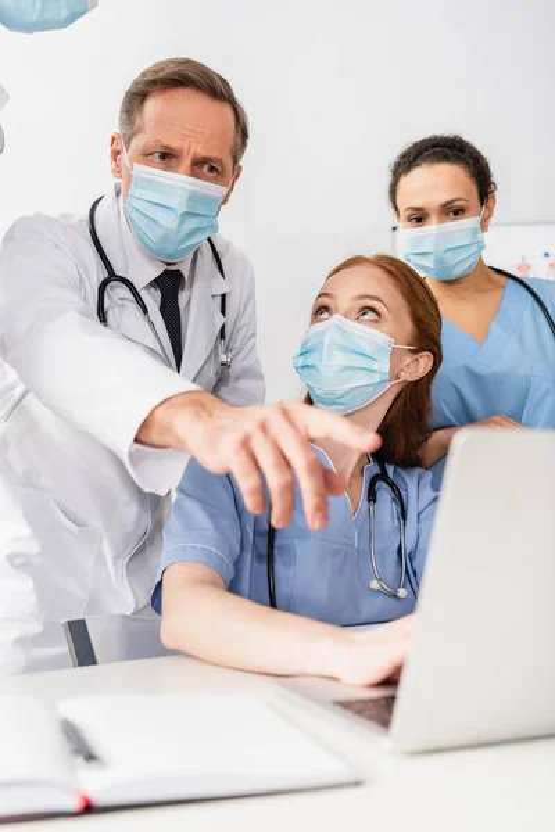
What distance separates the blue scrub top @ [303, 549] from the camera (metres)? 2.009 metres
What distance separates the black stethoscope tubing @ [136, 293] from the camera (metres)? 2.160 metres
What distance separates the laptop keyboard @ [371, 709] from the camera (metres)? 1.489 metres
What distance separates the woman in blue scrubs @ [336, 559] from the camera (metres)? 2.022 metres
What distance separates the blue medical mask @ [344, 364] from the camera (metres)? 2.102 metres
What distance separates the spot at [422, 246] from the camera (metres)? 2.627 metres
